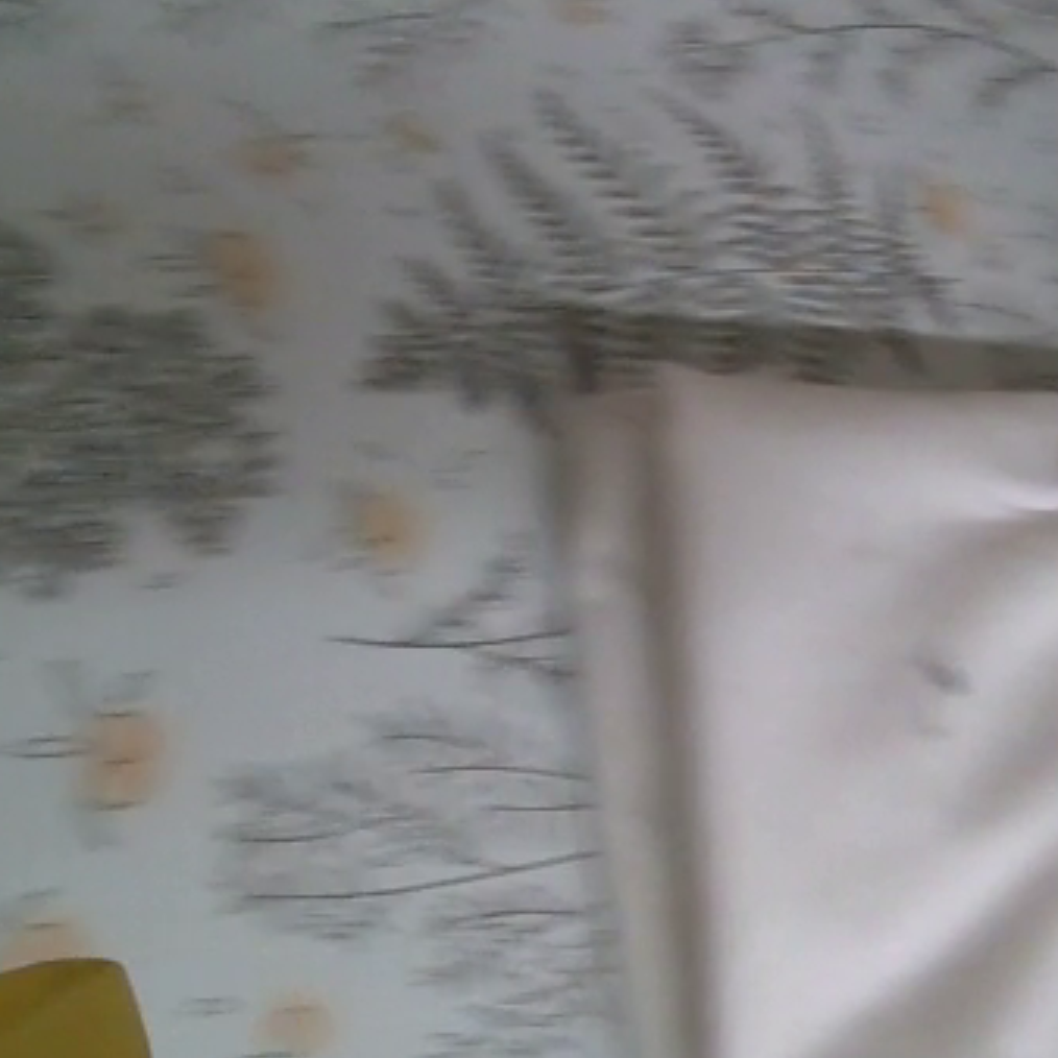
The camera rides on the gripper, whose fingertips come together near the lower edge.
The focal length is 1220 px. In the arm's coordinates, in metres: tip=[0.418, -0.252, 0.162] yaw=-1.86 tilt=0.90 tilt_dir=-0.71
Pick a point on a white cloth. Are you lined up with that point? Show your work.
White cloth: pixel (993, 787)
Spot straight below the gripper: (363, 1007)
Gap right in the picture: about 0.117 m
Gap up in the picture: about 0.042 m
Picture right, in the arm's axes = (cos(yaw), sin(yaw)) = (cos(-1.86), sin(-1.86)) = (-0.285, -0.958)
Picture up, in the arm's axes = (-sin(yaw), cos(yaw)) = (0.958, -0.285)
Move = gap right * picture right + gap up * picture up = 0.117 * (-0.285, -0.958) + 0.042 * (0.958, -0.285) = (0.007, -0.124) m
Goal = tip + move = (0.418, -0.252) + (0.007, -0.124) = (0.425, -0.376) m
Distance to move = sqrt(0.007^2 + (-0.124)^2) = 0.124 m
Lined up (within 0.02 m)? 0.124 >= 0.02, so no
